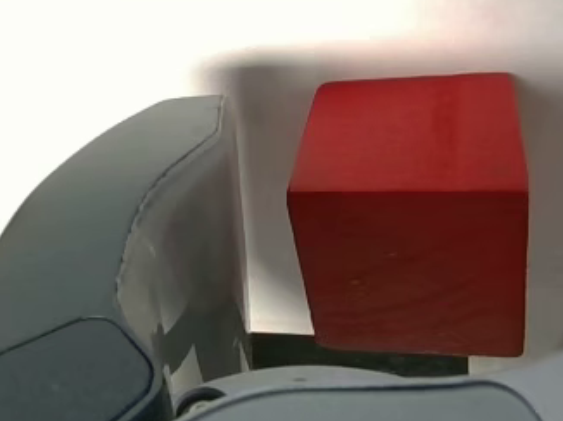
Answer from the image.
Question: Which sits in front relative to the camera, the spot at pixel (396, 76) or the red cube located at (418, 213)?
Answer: red cube located at (418, 213)

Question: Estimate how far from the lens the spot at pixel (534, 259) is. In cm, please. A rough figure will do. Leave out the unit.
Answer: 17

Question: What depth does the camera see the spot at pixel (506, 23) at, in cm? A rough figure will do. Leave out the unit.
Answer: 13

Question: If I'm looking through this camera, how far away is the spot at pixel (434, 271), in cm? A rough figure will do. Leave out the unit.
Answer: 12

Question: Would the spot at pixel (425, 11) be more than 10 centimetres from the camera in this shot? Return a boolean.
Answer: True

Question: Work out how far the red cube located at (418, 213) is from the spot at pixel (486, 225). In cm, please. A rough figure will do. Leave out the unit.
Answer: 1

